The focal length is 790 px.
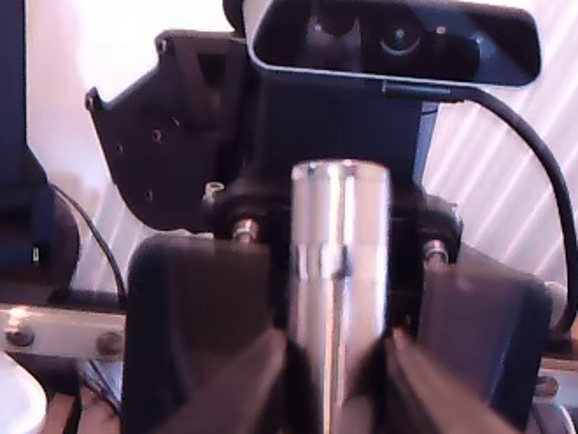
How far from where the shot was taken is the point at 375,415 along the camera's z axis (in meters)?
0.126

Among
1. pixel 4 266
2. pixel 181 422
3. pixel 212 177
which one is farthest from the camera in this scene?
pixel 4 266

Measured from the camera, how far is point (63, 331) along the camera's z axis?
7.95 inches

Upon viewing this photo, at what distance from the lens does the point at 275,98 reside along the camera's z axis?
0.210 metres

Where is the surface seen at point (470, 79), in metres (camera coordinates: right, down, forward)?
(0.046, -0.035, 0.197)

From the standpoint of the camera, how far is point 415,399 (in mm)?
106

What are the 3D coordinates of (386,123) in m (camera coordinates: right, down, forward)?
(0.027, -0.026, 0.216)

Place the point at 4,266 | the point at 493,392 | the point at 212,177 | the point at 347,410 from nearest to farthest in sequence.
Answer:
the point at 347,410, the point at 493,392, the point at 212,177, the point at 4,266

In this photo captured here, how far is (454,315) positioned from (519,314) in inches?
0.56

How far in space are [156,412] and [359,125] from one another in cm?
9.4

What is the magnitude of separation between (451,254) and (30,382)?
0.582 m

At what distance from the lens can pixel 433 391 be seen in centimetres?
10.7

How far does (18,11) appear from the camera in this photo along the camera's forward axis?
0.438 m

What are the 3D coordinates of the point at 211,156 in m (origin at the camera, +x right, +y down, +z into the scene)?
(-0.028, -0.022, 0.286)

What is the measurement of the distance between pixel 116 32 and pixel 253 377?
0.785ft

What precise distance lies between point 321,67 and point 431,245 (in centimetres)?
5.4

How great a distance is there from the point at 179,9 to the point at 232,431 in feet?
0.808

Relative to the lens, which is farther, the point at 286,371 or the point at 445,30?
the point at 445,30

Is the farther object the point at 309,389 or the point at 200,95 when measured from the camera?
the point at 200,95

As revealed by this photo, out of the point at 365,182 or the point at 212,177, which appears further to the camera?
the point at 212,177

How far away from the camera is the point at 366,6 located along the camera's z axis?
0.608 feet

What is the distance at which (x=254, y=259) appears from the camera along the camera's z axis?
17.0 cm

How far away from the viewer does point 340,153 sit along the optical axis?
220 mm
